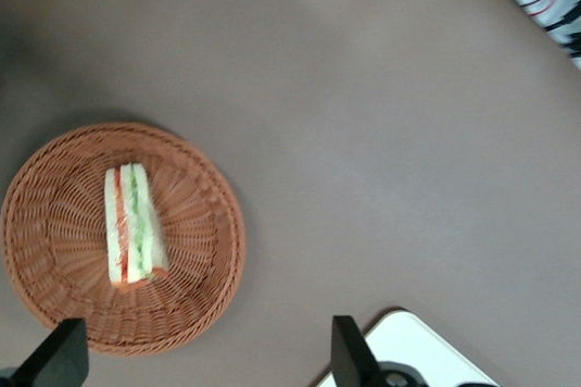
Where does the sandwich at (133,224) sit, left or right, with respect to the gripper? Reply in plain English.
Relative to the end effector, the sandwich at (133,224) falls on the left.
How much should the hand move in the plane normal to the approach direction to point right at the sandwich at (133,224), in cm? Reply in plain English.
Aligning the claw with the sandwich at (133,224) in the gripper's frame takes 13.2 cm to the left and 4.4 cm down.
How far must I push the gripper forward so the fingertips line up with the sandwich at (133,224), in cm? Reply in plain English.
In the gripper's forward direction, the gap from the tips to the sandwich at (133,224) measures 29.5 cm.
